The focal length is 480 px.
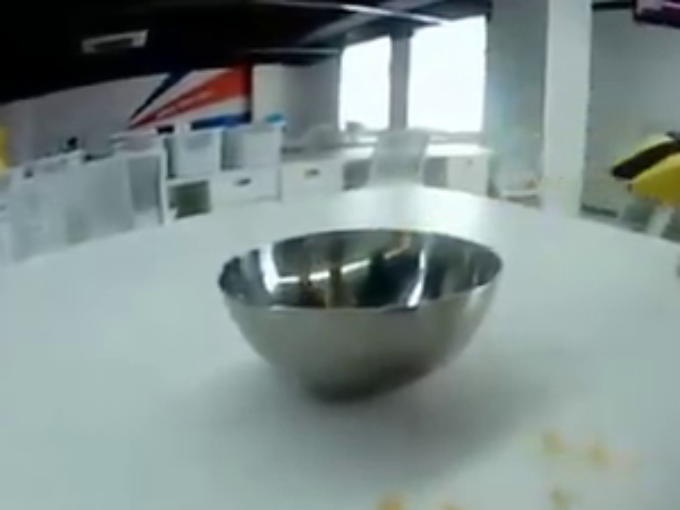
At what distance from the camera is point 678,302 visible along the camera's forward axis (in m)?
0.451

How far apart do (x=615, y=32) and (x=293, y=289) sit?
5368mm

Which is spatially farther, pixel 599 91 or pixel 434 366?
pixel 599 91

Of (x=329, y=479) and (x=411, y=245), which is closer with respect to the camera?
(x=329, y=479)

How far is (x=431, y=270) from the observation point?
39.1cm

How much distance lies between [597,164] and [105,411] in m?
5.312

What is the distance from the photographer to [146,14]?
5.255 m

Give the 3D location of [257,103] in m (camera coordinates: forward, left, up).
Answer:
(7.302, 1.398, 2.388)

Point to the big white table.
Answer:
(7, 459)

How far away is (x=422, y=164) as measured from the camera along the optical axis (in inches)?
114.12

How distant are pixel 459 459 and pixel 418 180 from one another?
8.933ft

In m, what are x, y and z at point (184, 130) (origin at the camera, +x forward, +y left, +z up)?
(2.377, 0.836, 0.657)

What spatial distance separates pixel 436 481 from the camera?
0.769ft

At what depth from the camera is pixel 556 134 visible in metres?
4.118

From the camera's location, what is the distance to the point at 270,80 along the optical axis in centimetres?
724.2

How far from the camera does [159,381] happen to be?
1.223ft

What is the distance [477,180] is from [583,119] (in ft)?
6.440

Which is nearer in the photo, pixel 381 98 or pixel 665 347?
pixel 665 347

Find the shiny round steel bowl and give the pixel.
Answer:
(361, 307)
